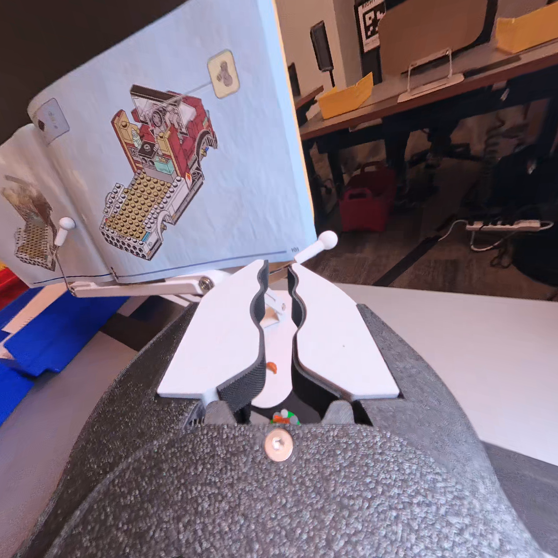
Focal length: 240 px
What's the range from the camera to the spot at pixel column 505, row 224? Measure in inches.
44.7 inches
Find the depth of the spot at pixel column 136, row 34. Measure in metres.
0.122 metres
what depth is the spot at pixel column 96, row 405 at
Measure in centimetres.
34.4 centimetres
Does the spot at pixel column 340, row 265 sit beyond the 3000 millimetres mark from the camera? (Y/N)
N
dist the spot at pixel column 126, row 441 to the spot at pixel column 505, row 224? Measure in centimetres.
158.9 centimetres
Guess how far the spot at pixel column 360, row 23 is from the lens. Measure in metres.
1.787 metres
